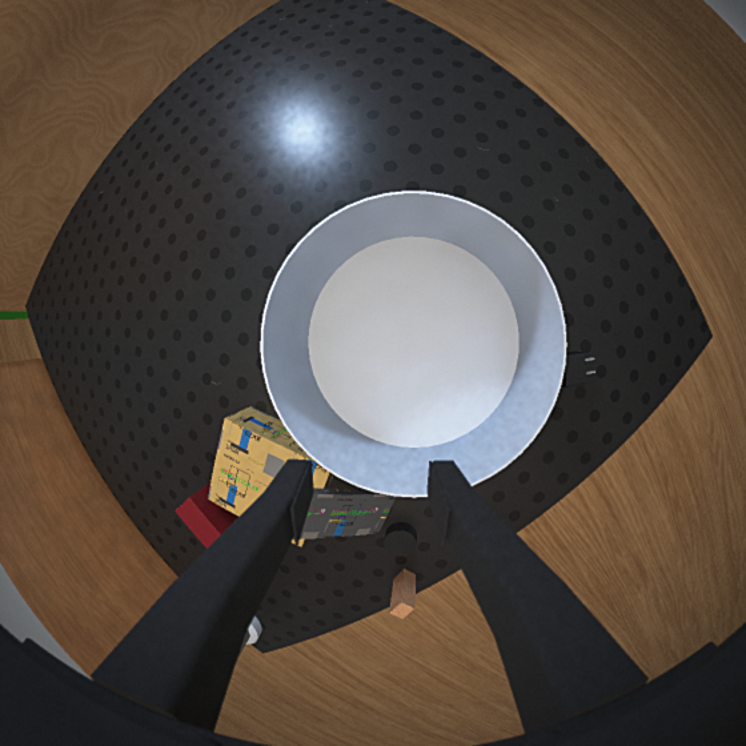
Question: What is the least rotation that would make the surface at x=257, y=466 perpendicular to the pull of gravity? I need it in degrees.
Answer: 0°

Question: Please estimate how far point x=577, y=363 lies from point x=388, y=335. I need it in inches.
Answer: 7.0 in

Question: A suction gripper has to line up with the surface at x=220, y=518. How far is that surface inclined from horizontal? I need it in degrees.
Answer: 90°

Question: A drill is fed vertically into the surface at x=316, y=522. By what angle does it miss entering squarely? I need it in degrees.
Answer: 41°

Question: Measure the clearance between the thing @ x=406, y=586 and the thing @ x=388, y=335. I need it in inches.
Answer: 6.0 in

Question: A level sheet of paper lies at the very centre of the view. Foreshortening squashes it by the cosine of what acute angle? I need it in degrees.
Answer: 10°

